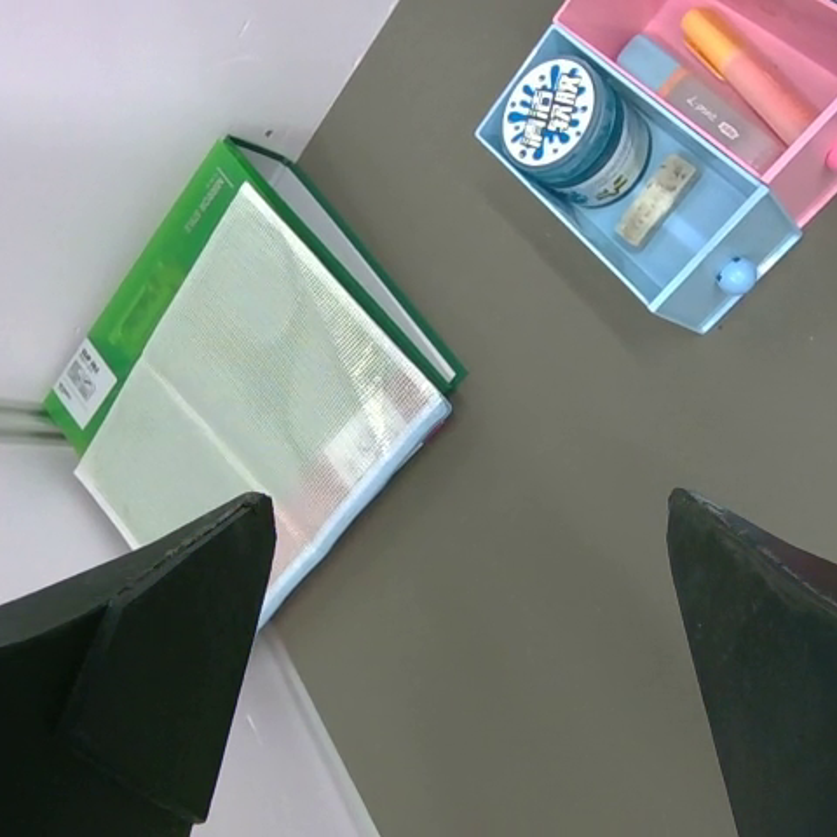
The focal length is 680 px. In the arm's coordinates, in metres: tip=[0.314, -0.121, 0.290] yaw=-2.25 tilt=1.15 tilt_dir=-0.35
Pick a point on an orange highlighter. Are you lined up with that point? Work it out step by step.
Orange highlighter: at (715, 42)
Spot straight below the gripper: (762, 524)
Offset right in the image: about 0.004 m
Offset up in the image: about 0.263 m
Image right, in the arm's axes = (cos(yaw), sin(yaw)) = (cos(-2.25), sin(-2.25)) = (-0.628, -0.778)
Image up, in the arm's axes = (-sin(yaw), cos(yaw)) = (0.778, -0.628)
Move = offset right * image right + offset up * image up = 0.004 * (-0.628, -0.778) + 0.263 * (0.778, -0.628) = (0.202, -0.168) m
Target = tip + move = (0.314, -0.121) + (0.202, -0.168) = (0.516, -0.289) m
Distance to move = sqrt(0.202^2 + (-0.168)^2) = 0.263 m
Lined up (within 0.02 m)? 0.263 >= 0.02, so no
